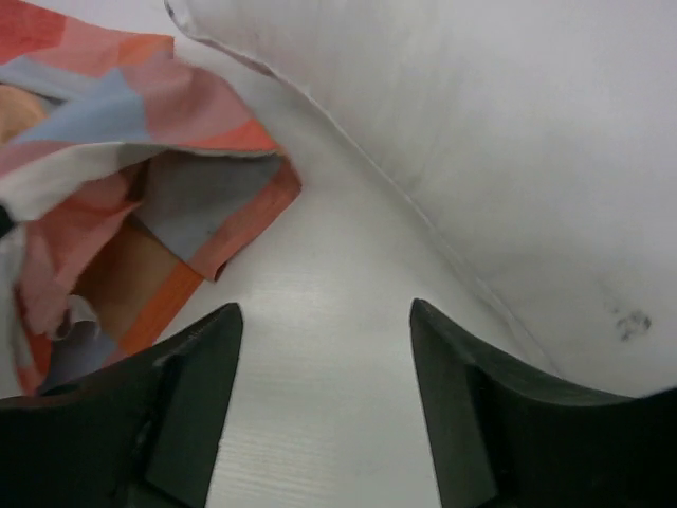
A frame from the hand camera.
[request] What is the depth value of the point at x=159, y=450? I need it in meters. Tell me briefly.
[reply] About 0.082 m.
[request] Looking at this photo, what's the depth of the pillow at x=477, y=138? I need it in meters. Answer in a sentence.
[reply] The depth is 0.192 m.
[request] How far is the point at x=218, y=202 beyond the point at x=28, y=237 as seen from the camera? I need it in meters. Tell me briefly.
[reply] 0.117 m more distance.
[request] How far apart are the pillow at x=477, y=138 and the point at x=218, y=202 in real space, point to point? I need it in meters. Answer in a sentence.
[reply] The distance is about 0.224 m.
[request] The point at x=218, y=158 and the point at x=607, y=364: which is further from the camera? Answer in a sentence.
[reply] The point at x=218, y=158 is the farther one.
